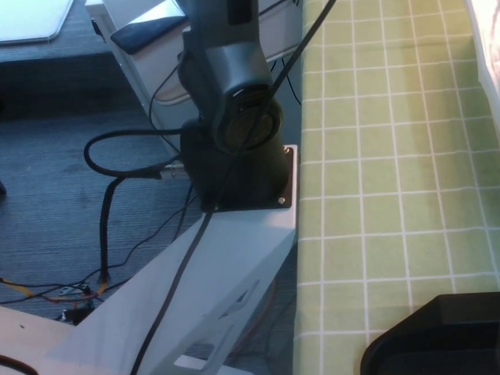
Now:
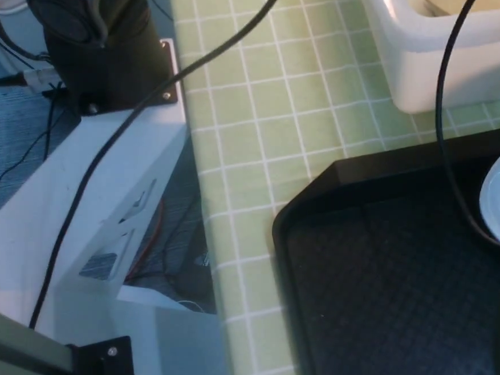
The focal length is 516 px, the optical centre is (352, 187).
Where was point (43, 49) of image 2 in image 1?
[179, 148]
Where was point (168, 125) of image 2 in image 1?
[278, 230]
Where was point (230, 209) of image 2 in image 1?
[322, 329]
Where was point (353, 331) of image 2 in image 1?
out of view
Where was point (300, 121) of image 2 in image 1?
[408, 242]
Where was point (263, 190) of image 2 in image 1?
[358, 313]
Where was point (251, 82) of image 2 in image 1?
[364, 195]
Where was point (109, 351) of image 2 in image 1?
out of view
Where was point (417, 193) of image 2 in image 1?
out of view
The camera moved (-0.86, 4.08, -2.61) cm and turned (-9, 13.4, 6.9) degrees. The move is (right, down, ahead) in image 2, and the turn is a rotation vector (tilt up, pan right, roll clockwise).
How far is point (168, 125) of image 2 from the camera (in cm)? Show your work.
Same point in image 1: (278, 230)
Lens distortion: small
Without the rotation = (278, 230) rotated by (9, -13.4, -6.9) degrees = (150, 165)
Parallax in y = 165 - 125 = 40 px
Pixels from centre = 165 - 187 = -22 px
Depth = (focal length * move down - pixels from centre * move ahead) / parallax = (516 * 4.08 - (-22) * (-2.61)) / 40 = (2105.28 - 57.42) / 40 = 2047.86 / 40 = 51.2 cm
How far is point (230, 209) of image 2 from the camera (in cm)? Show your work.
Same point in image 1: (322, 329)
Lens distortion: small
Without the rotation = (322, 329) rotated by (9, -13.4, -6.9) degrees = (213, 258)
Parallax in y = 258 - 209 = 49 px
Pixels from centre = 258 - 187 = 71 px
Depth = (focal length * move down - pixels from centre * move ahead) / parallax = (516 * 4.08 - 71 * (-2.61)) / 49 = (2105.28 - (-185.31)) / 49 = 2290.59 / 49 = 46.7 cm
